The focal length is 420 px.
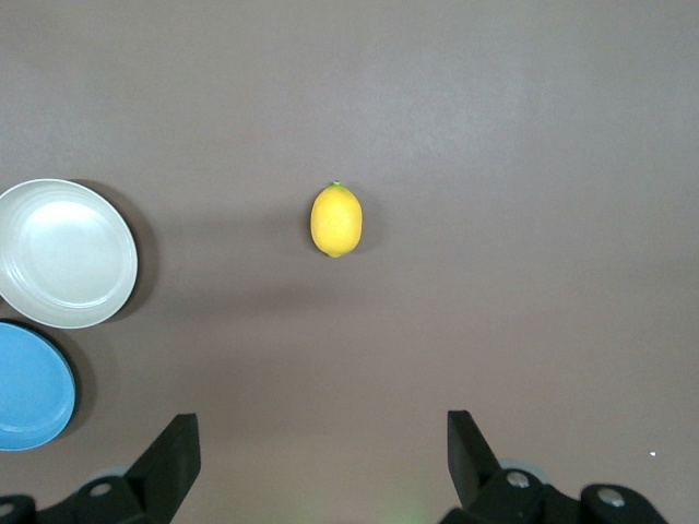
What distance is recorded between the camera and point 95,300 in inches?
21.90

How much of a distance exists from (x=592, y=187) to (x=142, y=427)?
2.309 ft

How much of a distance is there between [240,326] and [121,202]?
0.224m

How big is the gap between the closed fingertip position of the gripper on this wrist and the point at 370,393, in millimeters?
454

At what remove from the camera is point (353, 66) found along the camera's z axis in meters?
0.513

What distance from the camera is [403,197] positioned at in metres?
0.545

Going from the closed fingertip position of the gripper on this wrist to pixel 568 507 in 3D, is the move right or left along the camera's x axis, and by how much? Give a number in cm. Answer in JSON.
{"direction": "right", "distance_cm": 6.3}

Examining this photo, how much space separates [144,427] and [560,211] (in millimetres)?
652

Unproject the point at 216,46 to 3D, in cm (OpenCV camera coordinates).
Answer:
(-16.4, -26.4, 50.8)

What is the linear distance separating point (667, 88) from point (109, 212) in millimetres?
713

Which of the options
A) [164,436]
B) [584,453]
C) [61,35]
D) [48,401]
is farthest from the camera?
[584,453]

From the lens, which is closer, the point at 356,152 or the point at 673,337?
the point at 356,152

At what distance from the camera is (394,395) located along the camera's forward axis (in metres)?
0.600

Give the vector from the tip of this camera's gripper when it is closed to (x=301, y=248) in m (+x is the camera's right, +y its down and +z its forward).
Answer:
(-0.056, -0.080, 0.395)

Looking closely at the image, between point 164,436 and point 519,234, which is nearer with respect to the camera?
point 164,436

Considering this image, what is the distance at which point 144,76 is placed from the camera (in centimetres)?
51.5

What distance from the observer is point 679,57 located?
0.511 meters

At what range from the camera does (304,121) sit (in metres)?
0.526

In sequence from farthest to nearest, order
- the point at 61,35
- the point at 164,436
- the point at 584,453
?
the point at 584,453 > the point at 61,35 > the point at 164,436

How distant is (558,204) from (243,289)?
1.415 ft

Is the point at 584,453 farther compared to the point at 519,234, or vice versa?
the point at 584,453

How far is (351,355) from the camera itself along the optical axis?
1.929 feet

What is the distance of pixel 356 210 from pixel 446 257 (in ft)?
0.477

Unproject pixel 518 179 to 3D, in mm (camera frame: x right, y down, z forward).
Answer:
(213, -108, 541)

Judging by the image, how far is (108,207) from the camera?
526 millimetres

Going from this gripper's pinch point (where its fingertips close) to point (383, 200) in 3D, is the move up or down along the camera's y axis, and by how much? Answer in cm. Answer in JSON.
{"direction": "up", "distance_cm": 14.2}

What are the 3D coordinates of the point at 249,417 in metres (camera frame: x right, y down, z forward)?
(-0.148, 0.221, 0.606)
